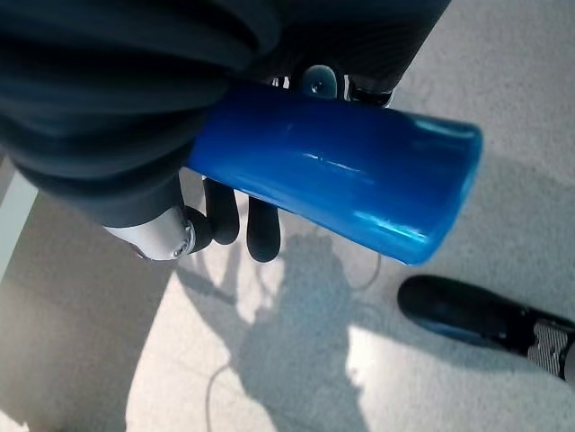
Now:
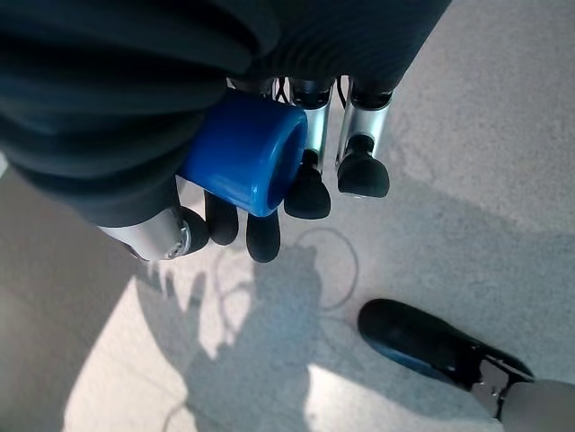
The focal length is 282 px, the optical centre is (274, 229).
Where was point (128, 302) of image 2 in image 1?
[170, 303]
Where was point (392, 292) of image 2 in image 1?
[430, 267]
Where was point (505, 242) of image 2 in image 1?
[544, 203]
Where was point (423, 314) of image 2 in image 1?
[465, 285]
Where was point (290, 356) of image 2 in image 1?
[334, 339]
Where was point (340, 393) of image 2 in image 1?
[386, 368]
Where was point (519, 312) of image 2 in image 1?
[564, 273]
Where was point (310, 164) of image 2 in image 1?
moved
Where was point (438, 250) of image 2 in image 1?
[475, 219]
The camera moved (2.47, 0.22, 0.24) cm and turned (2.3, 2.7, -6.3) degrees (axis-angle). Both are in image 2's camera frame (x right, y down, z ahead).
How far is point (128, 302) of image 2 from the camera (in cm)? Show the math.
Same point in image 1: (170, 303)
Lens distortion: small
With the camera's turn undone = (170, 303) rotated by (-2.3, -2.7, 6.3) degrees = (145, 304)
Parallax in x = 145 - 128 = 17 px
Pixels from centre = 145 - 274 = -129 px
Depth = (focal length × move right - pixels from centre × move ahead) / parallax = (282 × 2.47 - (-129) × 0.24) / 17 = (696.54 - (-30.96)) / 17 = 727.5 / 17 = 42.8 cm
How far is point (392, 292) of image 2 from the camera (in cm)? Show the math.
Same point in image 1: (430, 267)
Lens distortion: small
With the camera's turn undone = (430, 267) rotated by (-2.3, -2.7, 6.3) degrees = (409, 293)
Parallax in x = 409 - 392 = 17 px
Pixels from centre = 409 - 274 = 135 px
Depth = (focal length × move right - pixels from centre × move ahead) / parallax = (282 × 2.47 - 135 × 0.24) / 17 = (696.54 - 32.4) / 17 = 664.14 / 17 = 39.1 cm
